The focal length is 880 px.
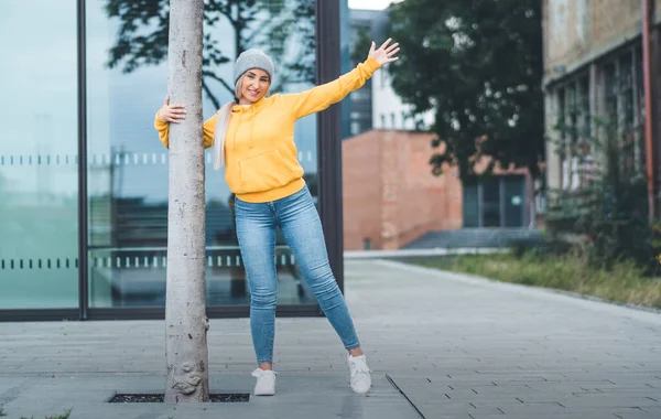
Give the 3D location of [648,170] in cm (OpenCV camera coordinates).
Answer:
(474, -58, 1320)

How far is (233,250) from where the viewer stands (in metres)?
8.74

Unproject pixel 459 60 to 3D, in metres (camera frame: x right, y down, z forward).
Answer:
(3.11, -3.59, 21.27)

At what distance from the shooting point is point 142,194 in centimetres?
872

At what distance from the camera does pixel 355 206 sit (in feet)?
138

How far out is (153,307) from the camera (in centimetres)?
869

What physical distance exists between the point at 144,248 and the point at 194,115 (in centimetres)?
431

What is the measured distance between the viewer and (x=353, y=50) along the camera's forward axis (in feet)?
89.9

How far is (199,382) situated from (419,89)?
58.7ft

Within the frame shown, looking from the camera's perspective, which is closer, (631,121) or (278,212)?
(278,212)

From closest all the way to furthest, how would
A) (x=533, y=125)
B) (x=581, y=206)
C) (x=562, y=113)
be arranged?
(x=581, y=206) < (x=562, y=113) < (x=533, y=125)

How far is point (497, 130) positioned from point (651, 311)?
41.7ft

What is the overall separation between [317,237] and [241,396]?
0.95m

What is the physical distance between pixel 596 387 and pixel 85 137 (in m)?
5.64

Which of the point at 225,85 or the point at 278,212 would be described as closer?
the point at 278,212

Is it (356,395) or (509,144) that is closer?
(356,395)

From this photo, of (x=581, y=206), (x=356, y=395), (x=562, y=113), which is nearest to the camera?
(x=356, y=395)

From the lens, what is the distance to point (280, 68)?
8.81 m

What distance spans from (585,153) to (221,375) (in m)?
10.2

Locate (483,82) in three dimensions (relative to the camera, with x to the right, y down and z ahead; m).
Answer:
(3.72, -3.10, 21.58)

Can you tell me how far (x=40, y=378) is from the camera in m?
5.28

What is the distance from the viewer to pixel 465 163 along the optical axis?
23.1 metres

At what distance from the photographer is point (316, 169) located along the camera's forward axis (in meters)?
8.78
